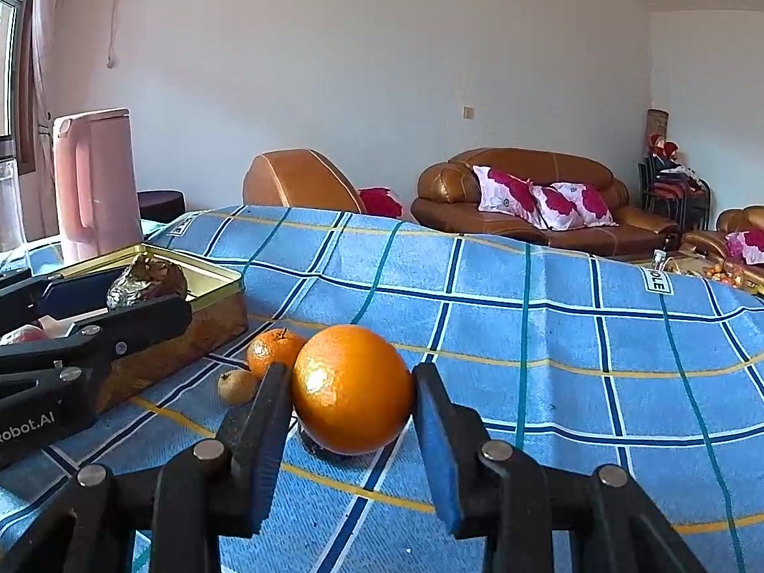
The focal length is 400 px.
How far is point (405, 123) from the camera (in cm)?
265.2
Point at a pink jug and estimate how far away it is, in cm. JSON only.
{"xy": [96, 196], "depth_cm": 45.8}
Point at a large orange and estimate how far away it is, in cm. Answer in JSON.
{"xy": [352, 384], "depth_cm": 10.2}
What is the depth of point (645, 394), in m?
0.24
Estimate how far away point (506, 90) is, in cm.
273.4
